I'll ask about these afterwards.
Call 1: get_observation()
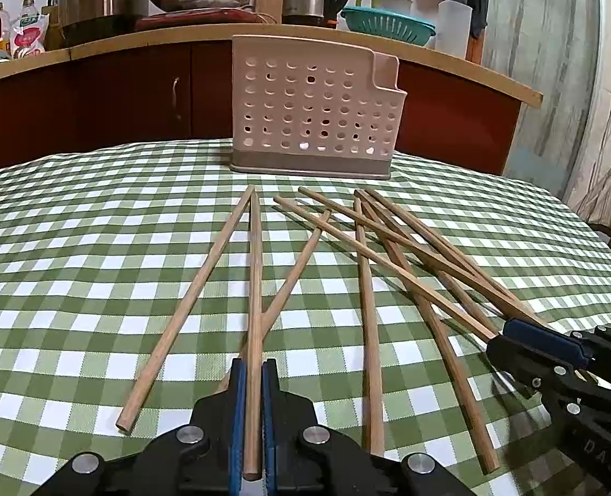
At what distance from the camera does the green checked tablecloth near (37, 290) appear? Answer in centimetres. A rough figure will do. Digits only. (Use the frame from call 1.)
16

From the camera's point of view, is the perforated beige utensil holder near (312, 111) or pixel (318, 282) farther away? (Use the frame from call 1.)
perforated beige utensil holder near (312, 111)

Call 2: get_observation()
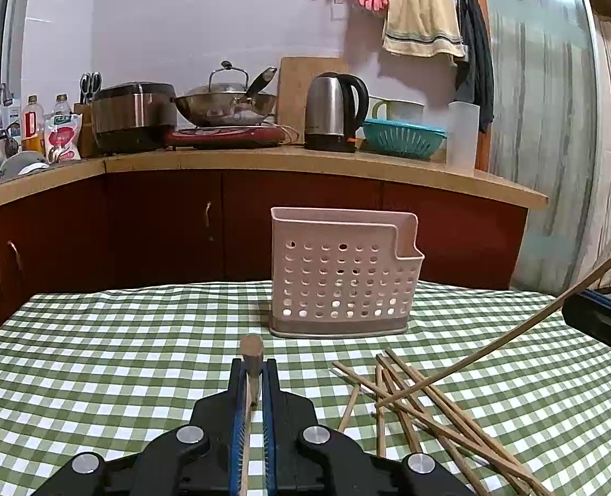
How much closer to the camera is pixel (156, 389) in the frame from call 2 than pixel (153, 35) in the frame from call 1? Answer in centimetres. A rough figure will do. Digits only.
30

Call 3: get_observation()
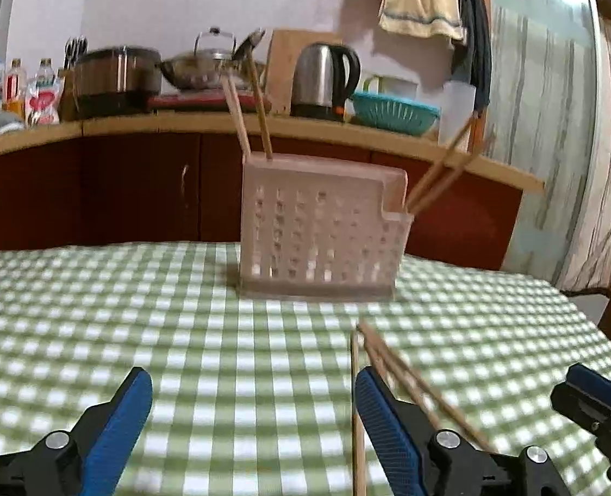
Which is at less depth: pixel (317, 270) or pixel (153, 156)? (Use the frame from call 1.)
pixel (317, 270)

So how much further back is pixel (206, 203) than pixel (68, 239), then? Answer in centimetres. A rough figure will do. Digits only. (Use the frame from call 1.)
6

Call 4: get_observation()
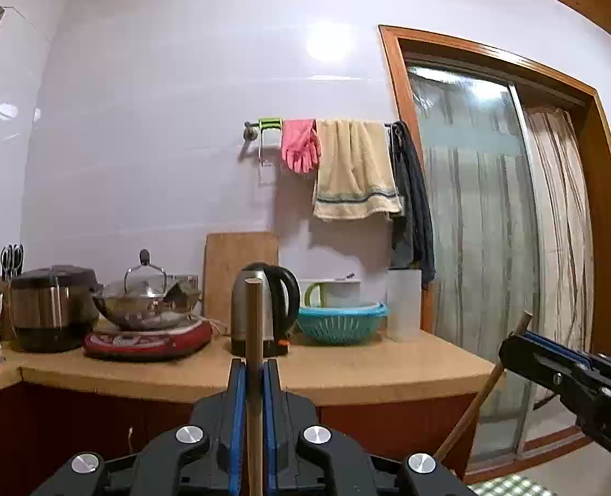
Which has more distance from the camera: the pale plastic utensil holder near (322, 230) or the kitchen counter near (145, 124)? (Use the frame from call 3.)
kitchen counter

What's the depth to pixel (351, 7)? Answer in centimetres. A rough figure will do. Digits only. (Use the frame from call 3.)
101

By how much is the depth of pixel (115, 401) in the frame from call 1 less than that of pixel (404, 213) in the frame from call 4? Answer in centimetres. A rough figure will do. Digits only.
100

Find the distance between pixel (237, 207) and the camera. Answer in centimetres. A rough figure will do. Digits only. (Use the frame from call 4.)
119

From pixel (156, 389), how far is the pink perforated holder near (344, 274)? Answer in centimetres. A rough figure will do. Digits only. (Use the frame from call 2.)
24

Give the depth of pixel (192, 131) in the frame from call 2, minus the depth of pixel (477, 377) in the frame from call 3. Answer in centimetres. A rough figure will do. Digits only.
59

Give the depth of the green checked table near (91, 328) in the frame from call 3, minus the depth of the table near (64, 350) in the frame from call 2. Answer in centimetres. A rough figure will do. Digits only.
-5

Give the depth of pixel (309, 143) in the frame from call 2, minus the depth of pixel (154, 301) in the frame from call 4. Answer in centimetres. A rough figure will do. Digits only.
17

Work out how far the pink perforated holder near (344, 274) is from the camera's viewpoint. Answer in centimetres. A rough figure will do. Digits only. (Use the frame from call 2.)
38

